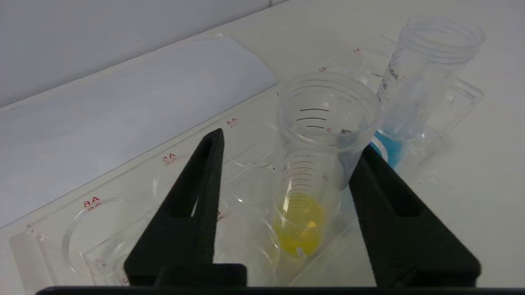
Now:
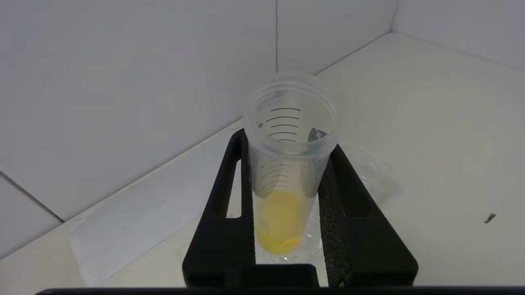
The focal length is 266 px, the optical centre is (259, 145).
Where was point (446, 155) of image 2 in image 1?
[509, 103]
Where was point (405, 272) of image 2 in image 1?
on the gripper
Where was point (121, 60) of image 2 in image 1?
out of view
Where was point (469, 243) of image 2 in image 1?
out of view
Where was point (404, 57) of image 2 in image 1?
out of view
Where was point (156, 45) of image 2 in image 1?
out of view
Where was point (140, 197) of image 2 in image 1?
[23, 125]
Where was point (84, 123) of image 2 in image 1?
out of view
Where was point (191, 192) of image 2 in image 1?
[118, 123]
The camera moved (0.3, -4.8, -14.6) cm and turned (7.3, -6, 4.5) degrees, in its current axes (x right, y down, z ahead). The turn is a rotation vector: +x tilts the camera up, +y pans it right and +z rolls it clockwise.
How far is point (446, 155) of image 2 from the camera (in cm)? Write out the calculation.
Match in image 1: (509, 103)
Lens distortion: small
Corrected for the turn = (509, 103) rotated by (-7.3, 6, -4.5) degrees = (559, 112)
Shift in x = 559 − 446 = 113 px
Pixels from centre = 559 − 259 = 300 px
Depth = (focal length × move right − pixels from centre × move ahead) / shift = (266 × 0.3 − 300 × (-14.6)) / 113 = (79.8 − (-4380)) / 113 = 4459.8 / 113 = 39.5 cm
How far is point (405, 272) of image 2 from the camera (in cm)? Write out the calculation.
Match in image 1: it moves with the camera, so can't triangulate
Depth by eye ≈ 6.3 cm
